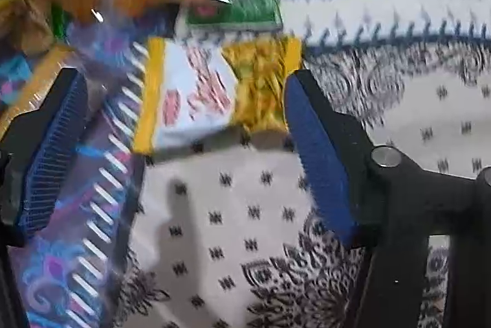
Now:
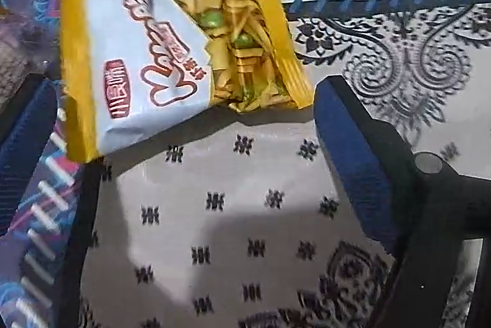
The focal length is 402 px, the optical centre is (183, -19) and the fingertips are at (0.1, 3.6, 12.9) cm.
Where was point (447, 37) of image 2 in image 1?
[389, 68]
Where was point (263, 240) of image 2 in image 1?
[259, 207]
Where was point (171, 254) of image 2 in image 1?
[194, 216]
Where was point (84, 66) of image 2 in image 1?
[155, 95]
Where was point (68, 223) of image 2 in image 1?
[122, 197]
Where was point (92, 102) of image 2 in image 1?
[155, 117]
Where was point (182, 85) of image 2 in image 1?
[213, 109]
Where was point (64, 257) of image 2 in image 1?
[118, 222]
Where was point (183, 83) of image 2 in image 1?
[214, 108]
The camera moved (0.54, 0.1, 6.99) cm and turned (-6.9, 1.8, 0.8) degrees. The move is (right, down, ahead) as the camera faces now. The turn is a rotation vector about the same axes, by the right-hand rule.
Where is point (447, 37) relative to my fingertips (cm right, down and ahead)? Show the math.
In image 1: (389, 68)
Lens distortion: too large to triangulate
Estimated depth ≈ 12.0 cm
Right of the camera ≈ 9.5 cm
Down from the camera ≈ 2.0 cm
Offset = (right, down, depth) - fingertips = (9.5, 2.0, 12.0) - (0.1, 3.6, 12.9) = (9.4, -1.6, -0.9) cm
Would the fingertips close on that exact spot? no
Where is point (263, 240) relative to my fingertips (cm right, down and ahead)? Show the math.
In image 1: (259, 207)
Lens distortion: noticeable, but triangulation still works here
Corrected for the turn = (259, 207) rotated by (6.9, -1.8, -0.8) degrees = (245, 145)
Disparity in y = 145 - 240 = -95 px
Pixels from centre = 145 - (-19) = 164 px
Depth = (focal length · move down - pixels from centre · move ahead) / disparity = (402 · 0.1 - 164 · 6.99) / (-95) = (40.2 - 1146.36) / (-95) = -1106.16 / (-95) = 11.6 cm
Right of the camera ≈ 2.8 cm
Down from the camera ≈ 9.0 cm
Offset = (right, down, depth) - fingertips = (2.8, 9.0, 11.6) - (0.1, 3.6, 12.9) = (2.7, 5.4, -1.3) cm
Would the fingertips close on that exact spot? no
